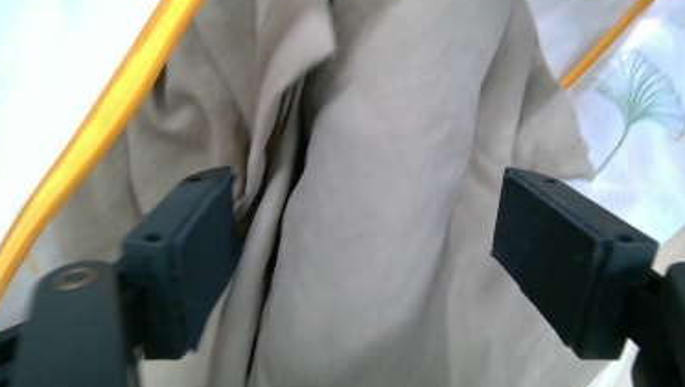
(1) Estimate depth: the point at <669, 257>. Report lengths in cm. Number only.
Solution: 18.1
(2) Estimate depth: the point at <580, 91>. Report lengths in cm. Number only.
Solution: 20.2
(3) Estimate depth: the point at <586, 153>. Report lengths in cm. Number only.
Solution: 18.9
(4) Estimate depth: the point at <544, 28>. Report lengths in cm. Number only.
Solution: 21.2
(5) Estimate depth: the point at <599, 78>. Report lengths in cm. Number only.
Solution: 20.8
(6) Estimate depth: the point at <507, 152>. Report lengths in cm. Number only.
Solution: 16.6
